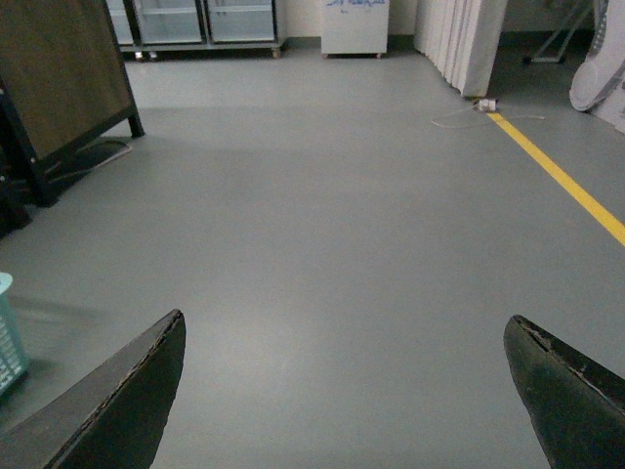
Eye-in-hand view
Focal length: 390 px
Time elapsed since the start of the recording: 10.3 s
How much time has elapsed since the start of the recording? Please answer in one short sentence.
The time elapsed since the start of the recording is 10.3 s.
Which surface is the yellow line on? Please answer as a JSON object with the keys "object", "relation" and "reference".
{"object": "yellow line", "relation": "on", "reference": "grey floor"}
Which one is more distant from the lens: the point at (x=16, y=346) or the point at (x=545, y=434)?
point at (x=16, y=346)
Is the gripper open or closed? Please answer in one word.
Open
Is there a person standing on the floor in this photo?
No, there is no person visible in the photo.
